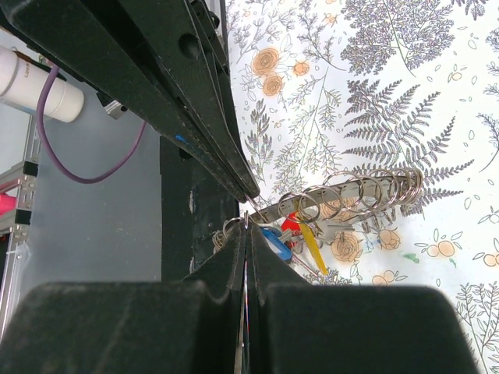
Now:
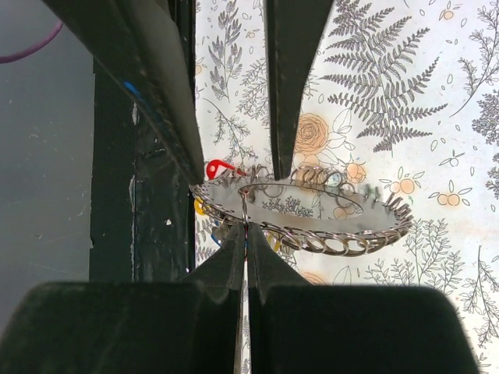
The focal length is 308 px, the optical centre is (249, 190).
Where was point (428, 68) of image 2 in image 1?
[446, 128]
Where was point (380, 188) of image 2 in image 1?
[417, 252]
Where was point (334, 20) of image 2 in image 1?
[348, 100]
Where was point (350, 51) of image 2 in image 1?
[366, 124]
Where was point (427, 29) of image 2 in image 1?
[438, 92]
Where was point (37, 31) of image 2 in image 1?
[122, 148]
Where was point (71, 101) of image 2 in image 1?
[145, 199]
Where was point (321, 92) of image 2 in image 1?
[345, 165]
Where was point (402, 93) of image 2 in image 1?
[424, 155]
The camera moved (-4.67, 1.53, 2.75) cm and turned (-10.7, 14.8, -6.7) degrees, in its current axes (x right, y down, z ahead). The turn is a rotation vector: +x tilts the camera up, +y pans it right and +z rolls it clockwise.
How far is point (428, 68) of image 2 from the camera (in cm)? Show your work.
Match in image 1: (446, 128)
Lens distortion: small
With the camera's turn undone = (446, 128) rotated by (10.7, -14.8, 6.7) degrees = (362, 94)
Shift in x = 362 - 428 = -66 px
Pixels from centre = 362 - 249 = 113 px
Depth = (focal length × move right - pixels from centre × move ahead) / shift = (308 × (-4.67) - 113 × 2.75) / (-66) = (-1438.36 - 310.75) / (-66) = -1749.11 / (-66) = 26.5 cm
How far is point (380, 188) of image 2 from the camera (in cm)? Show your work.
Match in image 1: (417, 252)
Lens distortion: small
With the camera's turn undone = (417, 252) rotated by (10.7, -14.8, 6.7) degrees = (318, 203)
Shift in x = 318 - 380 = -62 px
Pixels from centre = 318 - 249 = 69 px
Depth = (focal length × move right - pixels from centre × move ahead) / shift = (308 × (-4.67) - 69 × 2.75) / (-62) = (-1438.36 - 189.75) / (-62) = -1628.11 / (-62) = 26.3 cm
